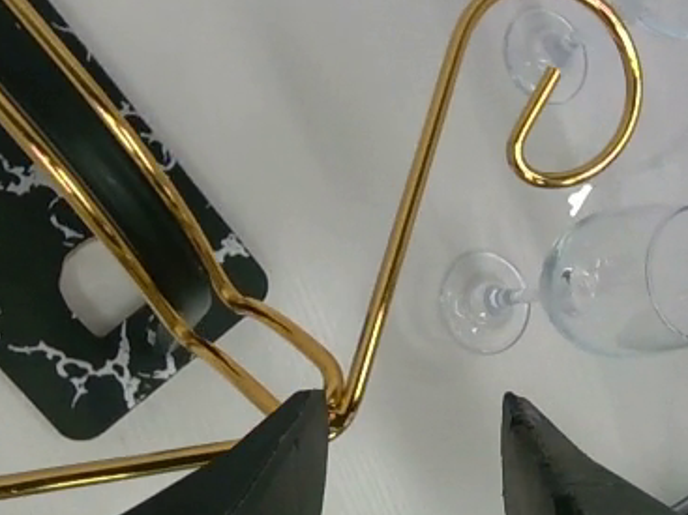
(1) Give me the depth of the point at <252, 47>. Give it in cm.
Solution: 46.7
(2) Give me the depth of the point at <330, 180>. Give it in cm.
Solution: 47.2
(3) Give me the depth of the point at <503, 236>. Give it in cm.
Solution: 50.8
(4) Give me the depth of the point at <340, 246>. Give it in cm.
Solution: 46.8
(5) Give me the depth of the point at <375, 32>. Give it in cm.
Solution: 49.6
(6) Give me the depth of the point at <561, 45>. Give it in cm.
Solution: 53.9
